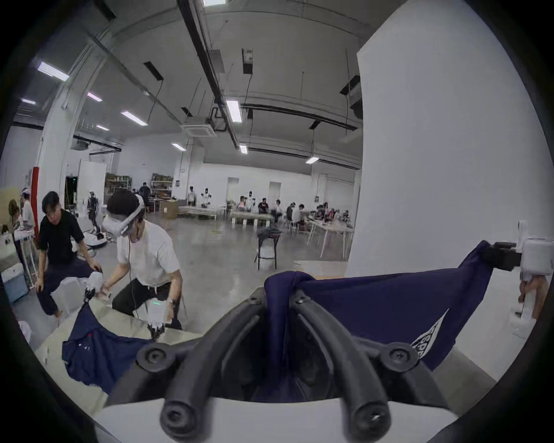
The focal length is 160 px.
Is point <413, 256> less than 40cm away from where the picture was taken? No.
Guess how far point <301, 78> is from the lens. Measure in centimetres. Looks like 377.8cm.
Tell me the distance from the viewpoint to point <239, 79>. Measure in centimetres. Point <239, 79> sits about 397.9cm away.
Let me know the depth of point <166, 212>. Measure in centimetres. Around 606.5cm.
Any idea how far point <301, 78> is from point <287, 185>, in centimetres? 502.3cm or so.
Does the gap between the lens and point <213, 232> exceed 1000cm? No.
